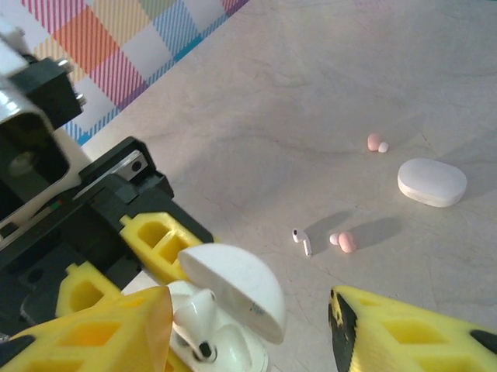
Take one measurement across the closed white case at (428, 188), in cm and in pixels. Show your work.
Actual span ≈ 4.4 cm
Edge pixels: (424, 203), (438, 161)
Span in the image = √((438 − 424)² + (203 − 161)²) = 44 px
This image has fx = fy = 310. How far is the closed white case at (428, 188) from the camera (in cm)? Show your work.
Distance from the camera = focal length × actual span / span in the image = 310 × 4.4 / 44 = 31.0 cm
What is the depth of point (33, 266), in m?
0.117
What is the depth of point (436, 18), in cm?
44.7
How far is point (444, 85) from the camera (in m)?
0.378
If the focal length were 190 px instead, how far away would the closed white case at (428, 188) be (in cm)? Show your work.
Distance from the camera = focal length × actual span / span in the image = 190 × 4.4 / 44 = 19.0 cm
